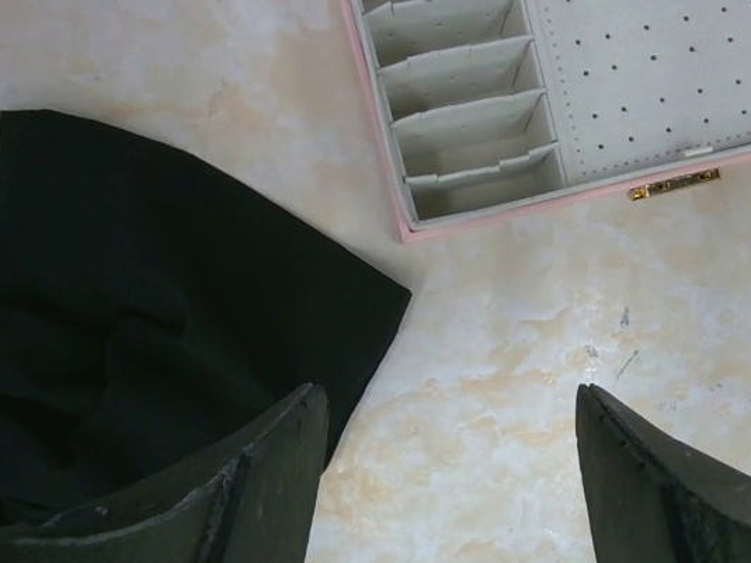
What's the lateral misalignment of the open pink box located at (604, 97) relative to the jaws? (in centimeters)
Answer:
right 6.0
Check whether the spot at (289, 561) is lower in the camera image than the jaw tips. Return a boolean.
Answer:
True
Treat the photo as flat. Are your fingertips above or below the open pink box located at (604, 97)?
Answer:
Below
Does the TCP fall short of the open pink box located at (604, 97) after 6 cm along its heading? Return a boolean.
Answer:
True
